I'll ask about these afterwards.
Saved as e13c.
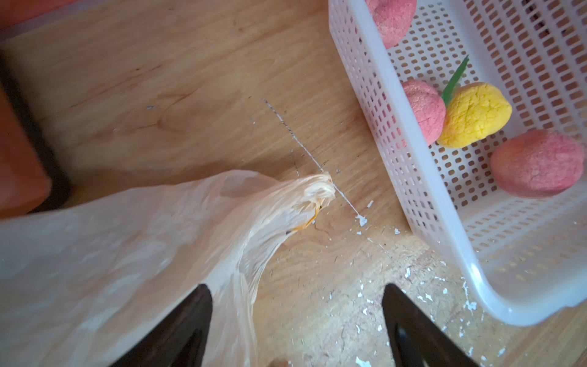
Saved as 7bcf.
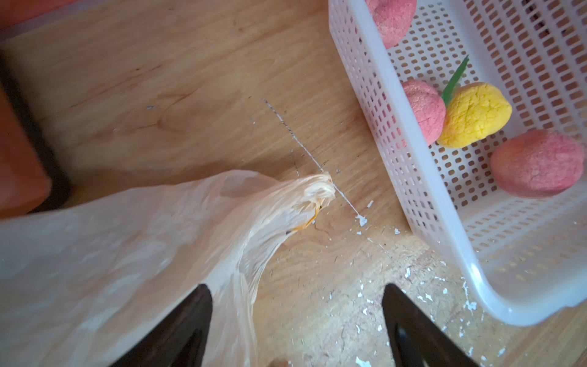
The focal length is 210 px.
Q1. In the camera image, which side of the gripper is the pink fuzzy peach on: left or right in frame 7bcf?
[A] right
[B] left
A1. [A]

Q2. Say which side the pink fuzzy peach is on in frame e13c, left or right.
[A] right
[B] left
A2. [A]

